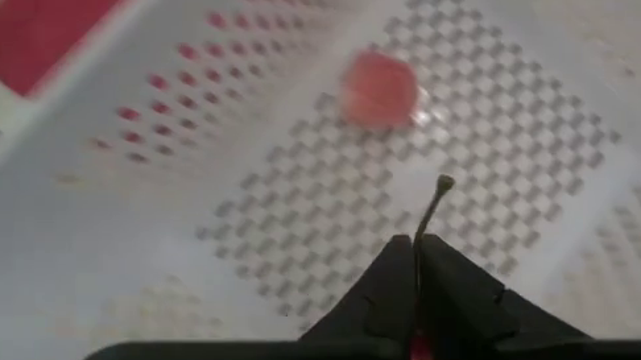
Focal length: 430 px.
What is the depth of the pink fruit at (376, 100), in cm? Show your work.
Physical size ≈ 2.9 cm
Opposite edges: (367, 129), (391, 57)
Size in the image = √((391 - 367)² + (129 - 57)²) = 76 px
Distance from the camera = focal length · physical size / size in the image = 430 · 2.9 / 76 = 16.4 cm
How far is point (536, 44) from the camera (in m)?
0.183
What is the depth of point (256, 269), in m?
0.171
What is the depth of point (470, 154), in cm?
17.7
